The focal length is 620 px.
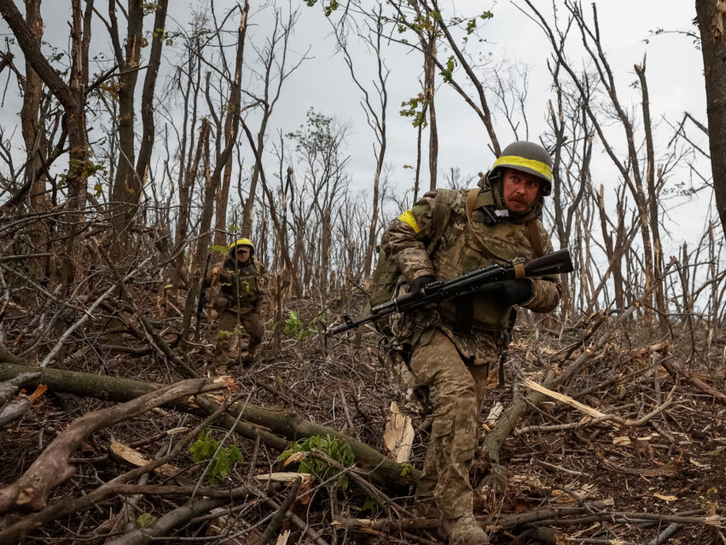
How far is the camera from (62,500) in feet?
6.68

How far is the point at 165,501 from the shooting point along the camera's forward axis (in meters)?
2.87

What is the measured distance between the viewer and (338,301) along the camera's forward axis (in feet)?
37.6

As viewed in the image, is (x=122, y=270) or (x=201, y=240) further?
(x=201, y=240)

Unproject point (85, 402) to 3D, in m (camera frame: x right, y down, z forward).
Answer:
(-1.55, 0.73, 3.39)

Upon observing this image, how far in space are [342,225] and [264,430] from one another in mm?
26325

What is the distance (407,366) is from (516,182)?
4.02 ft

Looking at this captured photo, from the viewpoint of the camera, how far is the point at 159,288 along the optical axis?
290 inches

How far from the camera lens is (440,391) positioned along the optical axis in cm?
330

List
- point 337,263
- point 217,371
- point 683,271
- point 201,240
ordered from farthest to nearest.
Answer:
point 337,263 → point 683,271 → point 201,240 → point 217,371

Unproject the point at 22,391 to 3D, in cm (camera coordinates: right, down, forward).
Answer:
(-170, 60, 303)

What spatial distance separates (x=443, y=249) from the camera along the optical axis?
3.75 m

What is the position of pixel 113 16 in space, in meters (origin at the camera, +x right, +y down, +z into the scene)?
(-3.64, -3.71, 9.19)

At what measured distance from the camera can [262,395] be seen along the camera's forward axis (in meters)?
4.88

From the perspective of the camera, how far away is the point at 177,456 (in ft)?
11.4

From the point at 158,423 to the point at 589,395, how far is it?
12.6 feet

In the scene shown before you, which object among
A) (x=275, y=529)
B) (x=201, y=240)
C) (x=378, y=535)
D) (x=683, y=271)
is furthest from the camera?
(x=683, y=271)

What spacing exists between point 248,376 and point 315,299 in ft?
28.5

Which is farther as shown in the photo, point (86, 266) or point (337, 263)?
point (337, 263)

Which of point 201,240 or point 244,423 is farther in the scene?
point 201,240

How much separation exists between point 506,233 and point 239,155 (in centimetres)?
1739

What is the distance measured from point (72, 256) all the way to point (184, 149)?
68.0 feet

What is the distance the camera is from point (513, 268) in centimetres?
344
